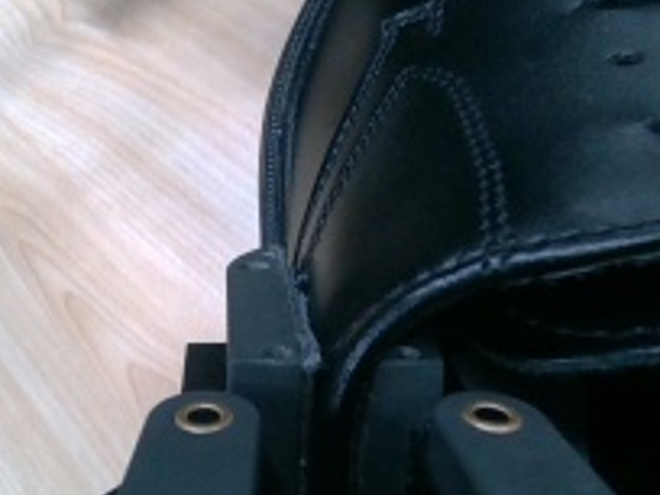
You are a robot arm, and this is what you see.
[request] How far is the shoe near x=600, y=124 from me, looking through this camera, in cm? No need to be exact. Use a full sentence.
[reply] Measured from the camera, the shoe near x=600, y=124 is 9 cm away.
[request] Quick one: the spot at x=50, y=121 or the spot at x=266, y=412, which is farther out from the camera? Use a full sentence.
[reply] From the camera's viewpoint, the farther of the spot at x=266, y=412 and the spot at x=50, y=121 is the spot at x=50, y=121.
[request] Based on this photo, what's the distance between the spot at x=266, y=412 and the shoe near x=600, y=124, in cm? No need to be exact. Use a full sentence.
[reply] The actual distance between the spot at x=266, y=412 and the shoe near x=600, y=124 is close to 5 cm.
